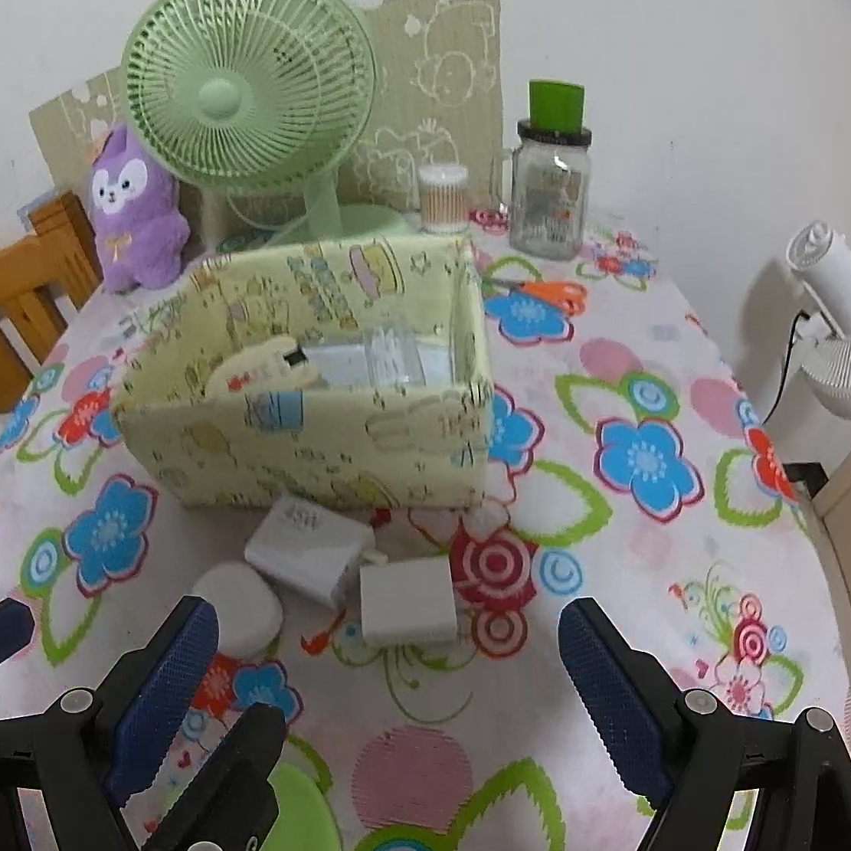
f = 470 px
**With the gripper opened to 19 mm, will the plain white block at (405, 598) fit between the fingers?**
No

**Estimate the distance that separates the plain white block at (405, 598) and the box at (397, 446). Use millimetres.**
Approx. 72 mm

